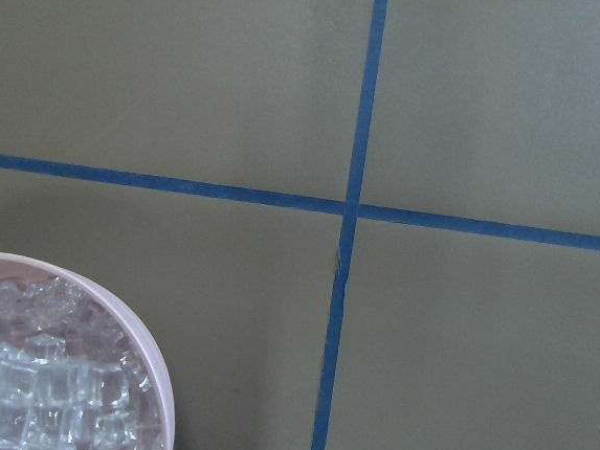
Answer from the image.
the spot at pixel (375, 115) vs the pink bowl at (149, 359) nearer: the pink bowl at (149, 359)
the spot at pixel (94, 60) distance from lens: 0.362 m
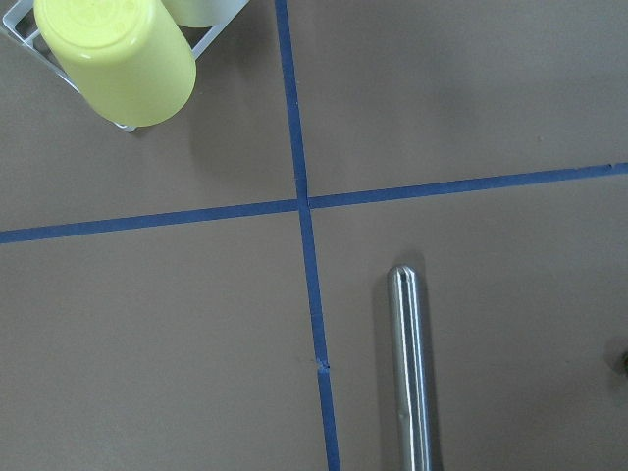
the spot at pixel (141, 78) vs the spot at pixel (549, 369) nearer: the spot at pixel (141, 78)
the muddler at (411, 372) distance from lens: 0.366 m
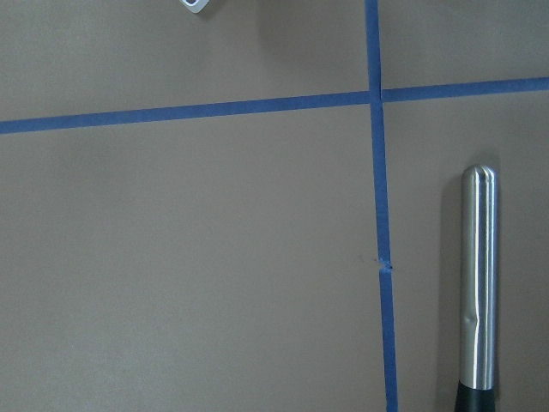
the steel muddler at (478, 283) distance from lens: 0.309 m
